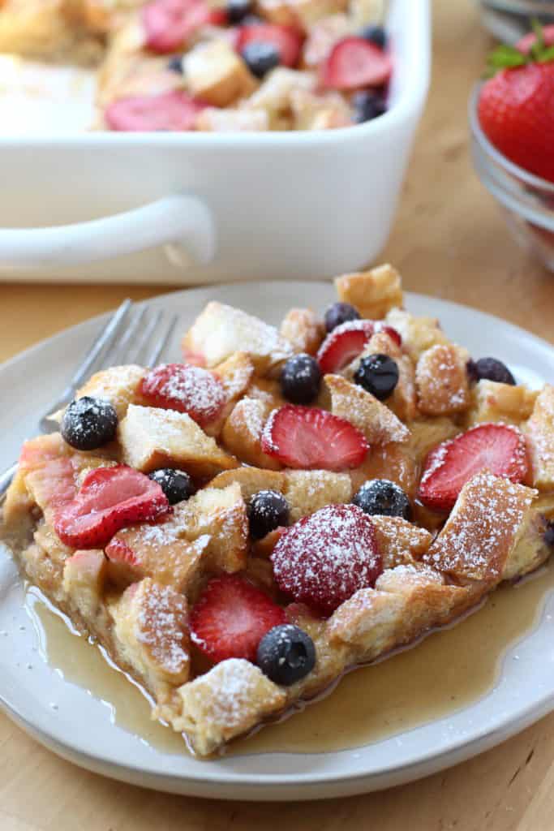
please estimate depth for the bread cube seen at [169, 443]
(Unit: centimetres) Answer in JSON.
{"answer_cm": 40.7}
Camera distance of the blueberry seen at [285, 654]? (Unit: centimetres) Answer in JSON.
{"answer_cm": 36.4}
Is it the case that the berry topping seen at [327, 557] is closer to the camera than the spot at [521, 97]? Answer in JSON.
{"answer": true}
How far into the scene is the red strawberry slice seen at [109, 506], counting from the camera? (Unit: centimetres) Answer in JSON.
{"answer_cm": 39.5}
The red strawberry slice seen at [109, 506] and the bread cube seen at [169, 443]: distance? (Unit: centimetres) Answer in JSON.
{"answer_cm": 2.4}
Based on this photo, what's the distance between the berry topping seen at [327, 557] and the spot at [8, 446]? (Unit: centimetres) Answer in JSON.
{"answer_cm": 11.3}
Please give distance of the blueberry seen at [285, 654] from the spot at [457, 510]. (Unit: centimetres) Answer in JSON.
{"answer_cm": 6.3}
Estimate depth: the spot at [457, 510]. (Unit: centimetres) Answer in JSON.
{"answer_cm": 40.0}
